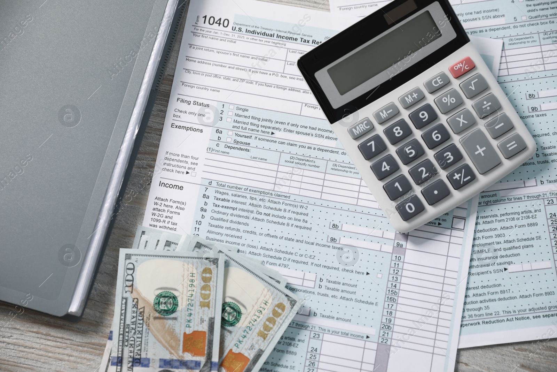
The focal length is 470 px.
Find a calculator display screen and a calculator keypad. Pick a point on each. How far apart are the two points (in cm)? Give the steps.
Calculator display screen: pixel (385, 52), depth ≈ 29.5 cm
Calculator keypad: pixel (436, 139), depth ≈ 29.1 cm
Difference in the image plane ≈ 6.3 cm
Depth difference = 29.5 − 29.1 = 0.4 cm
Total distance = √(difference in the image plane² + depth difference²) = √(6.3² + 0.4²) = 6.3 cm
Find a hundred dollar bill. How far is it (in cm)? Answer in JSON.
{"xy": [155, 239], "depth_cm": 31.5}
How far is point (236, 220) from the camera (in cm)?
31.8
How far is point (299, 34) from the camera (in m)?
0.328
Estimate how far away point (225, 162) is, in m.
0.323
